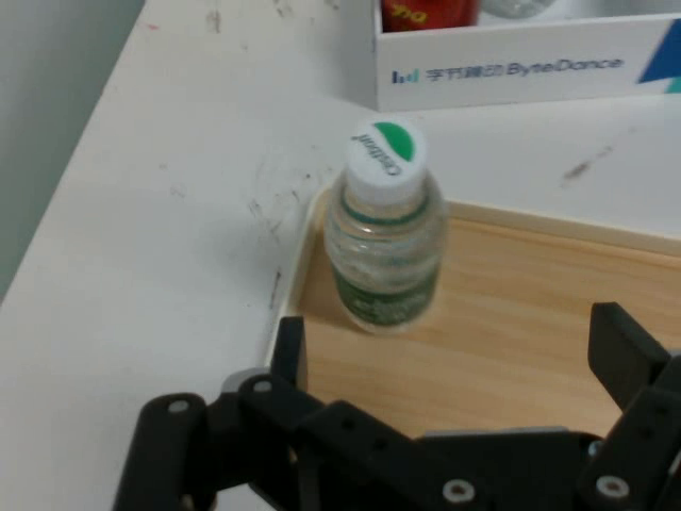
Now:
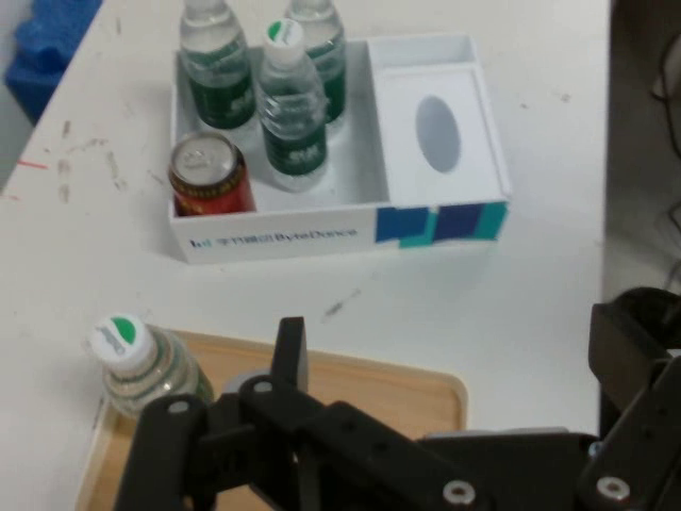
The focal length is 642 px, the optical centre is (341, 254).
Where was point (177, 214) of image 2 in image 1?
[383, 29]
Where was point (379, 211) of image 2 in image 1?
[673, 24]
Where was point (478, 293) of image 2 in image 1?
out of view
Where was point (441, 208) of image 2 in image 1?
out of view
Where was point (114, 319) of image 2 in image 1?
[377, 125]
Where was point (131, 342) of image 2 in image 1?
[409, 159]
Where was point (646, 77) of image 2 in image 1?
out of view
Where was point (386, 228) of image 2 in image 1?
[664, 59]
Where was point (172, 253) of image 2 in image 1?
[355, 98]
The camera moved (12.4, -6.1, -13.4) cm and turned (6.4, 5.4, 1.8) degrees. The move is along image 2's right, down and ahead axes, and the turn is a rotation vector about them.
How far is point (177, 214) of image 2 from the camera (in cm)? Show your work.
Same point in image 1: (383, 29)
Lens distortion: small
Without the rotation = (383, 29) rotated by (-6.4, -5.4, -1.8) degrees = (316, 107)
Parallax in x = 316 - 177 = 139 px
Pixels from centre = 316 - 341 = -25 px
Depth = (focal length · move right - pixels from centre · move ahead) / parallax = (642 · 12.4 - (-25) · (-13.4)) / 139 = (7960.8 - 335) / 139 = 7625.8 / 139 = 54.9 cm
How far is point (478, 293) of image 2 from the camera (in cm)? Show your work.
Same point in image 1: out of view, so can't triangulate
Depth ≈ 60.0 cm
